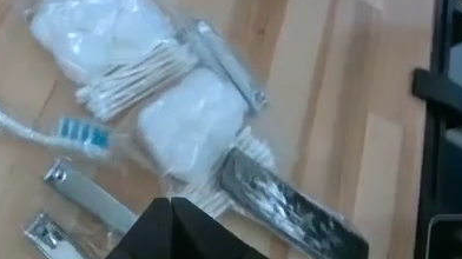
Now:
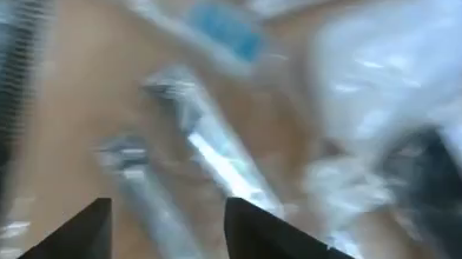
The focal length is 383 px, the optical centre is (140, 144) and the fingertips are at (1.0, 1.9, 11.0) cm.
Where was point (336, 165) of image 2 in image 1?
[183, 190]
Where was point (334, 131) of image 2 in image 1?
[171, 169]
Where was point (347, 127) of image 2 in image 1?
[178, 164]
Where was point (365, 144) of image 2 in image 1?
[196, 171]
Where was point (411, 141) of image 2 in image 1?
[228, 160]
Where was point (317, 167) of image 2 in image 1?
[171, 193]
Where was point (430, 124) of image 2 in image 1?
[234, 148]
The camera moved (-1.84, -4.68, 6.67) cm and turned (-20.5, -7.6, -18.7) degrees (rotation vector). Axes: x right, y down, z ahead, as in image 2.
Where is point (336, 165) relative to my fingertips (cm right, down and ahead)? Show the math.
Same point in image 1: (183, 190)
Lens distortion: small
With the camera's turn undone = (183, 190) rotated by (20.5, 7.6, 18.7) degrees = (241, 73)
Disparity in x = 241 - 336 = -95 px
Pixels from centre = 241 - 140 = 101 px
Depth = (focal length * move right - pixels from centre * move ahead) / disparity = (383 * (-1.84) - 101 * 6.67) / (-95) = (-704.72 - 673.67) / (-95) = -1378.39 / (-95) = 14.5 cm
Right of the camera = (x - centre x) * depth / focal length = (336 - 140) * 14.5 / 383 = 7.4 cm
Down from the camera = (y - centre y) * depth / focal length = (165 - 144) * 14.5 / 383 = 0.8 cm
From the fingertips = (right, down, depth) - fingertips = (7.4, 0.8, 14.5) - (1.0, 1.9, 11.0) = (6.4, -1.1, 3.5) cm
Would closing now pinch that exact spot? no
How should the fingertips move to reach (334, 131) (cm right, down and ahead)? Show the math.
Same point in image 1: (171, 169)
Lens distortion: small
With the camera's turn undone = (171, 169) rotated by (20.5, 7.6, 18.7) degrees = (238, 48)
Disparity in x = 238 - 334 = -96 px
Pixels from centre = 238 - 140 = 98 px
Depth = (focal length * move right - pixels from centre * move ahead) / disparity = (383 * (-1.84) - 98 * 6.67) / (-96) = (-704.72 - 653.66) / (-96) = -1358.38 / (-96) = 14.1 cm
Right of the camera = (x - centre x) * depth / focal length = (334 - 140) * 14.1 / 383 = 7.1 cm
Down from the camera = (y - centre y) * depth / focal length = (131 - 144) * 14.1 / 383 = -0.5 cm
From the fingertips = (right, down, depth) - fingertips = (7.1, -0.5, 14.1) - (1.0, 1.9, 11.0) = (6.1, -2.4, 3.1) cm
Would closing now pinch that exact spot? no
